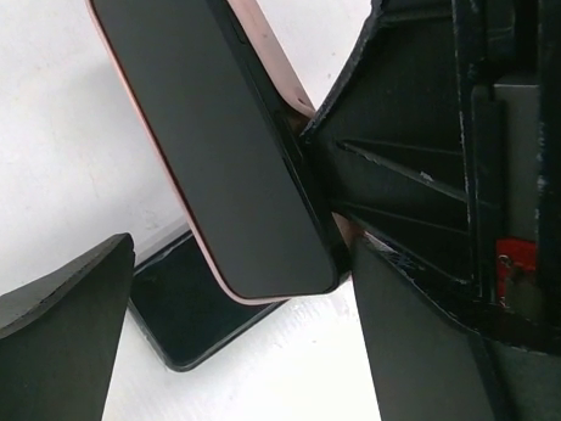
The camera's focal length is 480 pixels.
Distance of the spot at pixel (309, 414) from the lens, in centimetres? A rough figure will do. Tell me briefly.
In this image, the depth of the spot at pixel (309, 414) is roughly 34 centimetres.

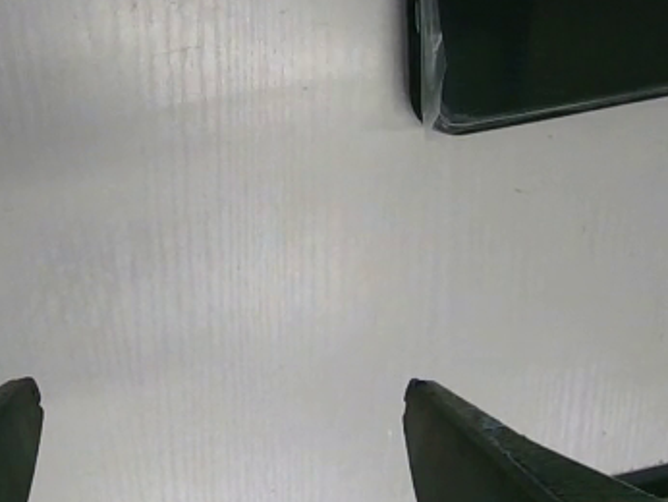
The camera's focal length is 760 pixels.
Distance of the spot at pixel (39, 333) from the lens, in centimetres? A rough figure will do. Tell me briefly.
In this image, the depth of the spot at pixel (39, 333) is roughly 23 centimetres.

